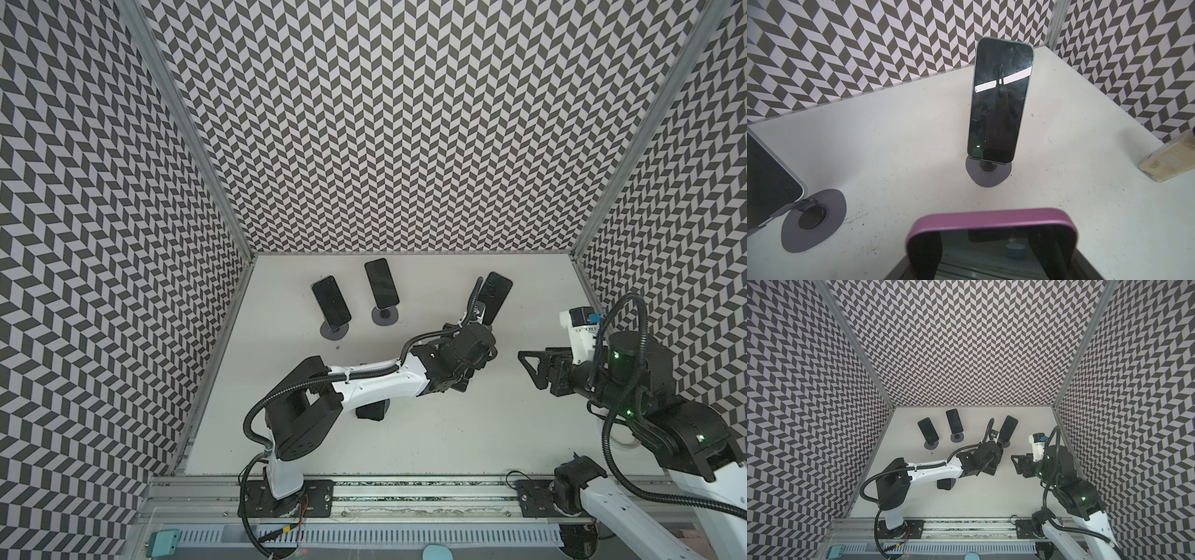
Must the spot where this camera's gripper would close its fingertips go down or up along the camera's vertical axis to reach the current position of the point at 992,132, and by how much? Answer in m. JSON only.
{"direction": "up", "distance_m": 0.078}

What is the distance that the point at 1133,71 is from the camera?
0.399 metres

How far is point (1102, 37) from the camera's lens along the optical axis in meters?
0.436

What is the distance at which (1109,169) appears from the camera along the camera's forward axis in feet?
0.986

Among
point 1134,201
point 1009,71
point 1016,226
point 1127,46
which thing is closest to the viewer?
point 1016,226

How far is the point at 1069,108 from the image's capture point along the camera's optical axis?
1.247ft

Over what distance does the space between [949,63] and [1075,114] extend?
1.221 ft

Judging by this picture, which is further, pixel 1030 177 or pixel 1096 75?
pixel 1096 75

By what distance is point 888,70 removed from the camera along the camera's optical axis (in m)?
0.406

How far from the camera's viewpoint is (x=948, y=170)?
29.0 cm

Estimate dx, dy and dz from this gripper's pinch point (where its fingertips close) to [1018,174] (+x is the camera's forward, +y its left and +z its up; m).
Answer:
(0.195, -0.055, 0.013)

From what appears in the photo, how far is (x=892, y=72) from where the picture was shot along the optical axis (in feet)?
1.357

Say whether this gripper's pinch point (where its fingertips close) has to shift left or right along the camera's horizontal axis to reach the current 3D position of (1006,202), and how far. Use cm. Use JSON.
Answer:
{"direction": "right", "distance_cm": 3.2}

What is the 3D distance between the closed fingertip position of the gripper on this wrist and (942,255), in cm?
3.2

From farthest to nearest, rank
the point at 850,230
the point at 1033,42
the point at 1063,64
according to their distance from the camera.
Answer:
the point at 1033,42
the point at 1063,64
the point at 850,230

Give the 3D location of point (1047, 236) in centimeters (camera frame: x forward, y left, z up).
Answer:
(6.4, -2.4, -3.2)

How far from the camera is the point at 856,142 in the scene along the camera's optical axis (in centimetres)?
31.7

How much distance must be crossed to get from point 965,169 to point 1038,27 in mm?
517

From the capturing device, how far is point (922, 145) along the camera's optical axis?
1.036 ft

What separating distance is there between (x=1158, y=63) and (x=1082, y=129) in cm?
22.7

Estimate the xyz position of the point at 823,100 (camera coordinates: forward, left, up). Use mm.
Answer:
(388, 409, 122)

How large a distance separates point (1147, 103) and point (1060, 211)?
516mm

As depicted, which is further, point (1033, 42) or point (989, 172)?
point (1033, 42)

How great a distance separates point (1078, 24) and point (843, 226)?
72.4 cm

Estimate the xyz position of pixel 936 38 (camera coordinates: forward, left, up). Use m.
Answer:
(0.405, 0.134, 0.278)

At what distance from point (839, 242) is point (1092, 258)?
368 mm

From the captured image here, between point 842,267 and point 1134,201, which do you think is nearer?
point 842,267
